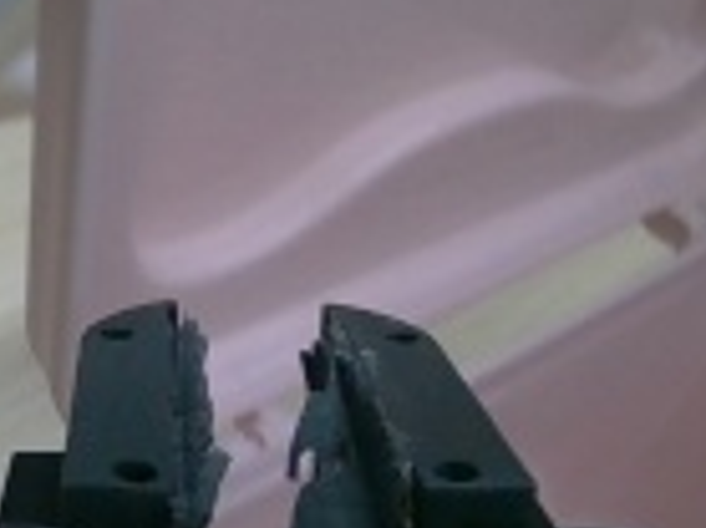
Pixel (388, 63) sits 21.1 cm from the camera.
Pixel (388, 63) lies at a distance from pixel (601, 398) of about 11.8 cm.
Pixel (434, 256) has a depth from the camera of 24.0 cm.
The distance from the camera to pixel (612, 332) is 26.9 cm.
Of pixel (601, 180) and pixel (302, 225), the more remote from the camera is pixel (601, 180).
